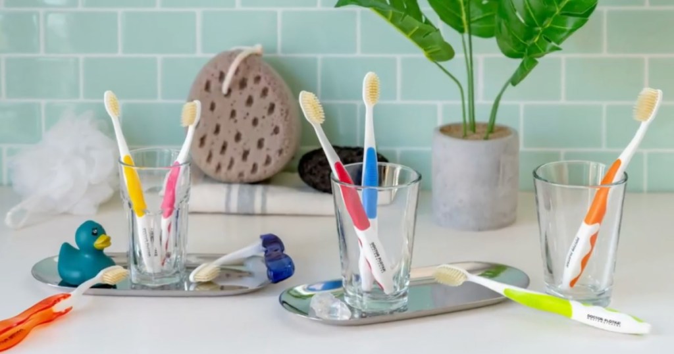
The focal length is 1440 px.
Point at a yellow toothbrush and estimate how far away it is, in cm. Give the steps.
Position in the image: (134, 189)
Opposite edges: (108, 90), (155, 271)
Apparent span = sqrt((155 - 108)^2 + (271 - 90)^2) = 187 px
Actual span ≈ 16.4 cm
Distance = focal length * actual span / apparent span = 1440 * 16.4 / 187 = 126.3 cm
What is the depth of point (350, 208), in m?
1.186
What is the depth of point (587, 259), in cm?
121.8
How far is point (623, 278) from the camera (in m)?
1.292
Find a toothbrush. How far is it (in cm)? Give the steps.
Position in the image: (370, 168)
Opposite edges: (366, 290), (372, 74)
Apparent span = sqrt((372 - 366)^2 + (290 - 74)^2) = 216 px
Actual span ≈ 18.1 cm
Distance = focal length * actual span / apparent span = 1440 * 18.1 / 216 = 120.7 cm
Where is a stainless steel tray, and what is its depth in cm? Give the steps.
Position in the image: (418, 294)
Opposite edges: (282, 306), (527, 281)
Apparent span = sqrt((527 - 282)^2 + (306 - 281)^2) = 246 px
Actual span ≈ 21.1 cm
Distance = focal length * actual span / apparent span = 1440 * 21.1 / 246 = 123.5 cm
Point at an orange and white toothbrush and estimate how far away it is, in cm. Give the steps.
Position in the image: (603, 193)
Opposite edges: (563, 287), (654, 89)
Apparent span = sqrt((654 - 563)^2 + (287 - 89)^2) = 218 px
Actual span ≈ 18.4 cm
Distance = focal length * actual span / apparent span = 1440 * 18.4 / 218 = 121.5 cm
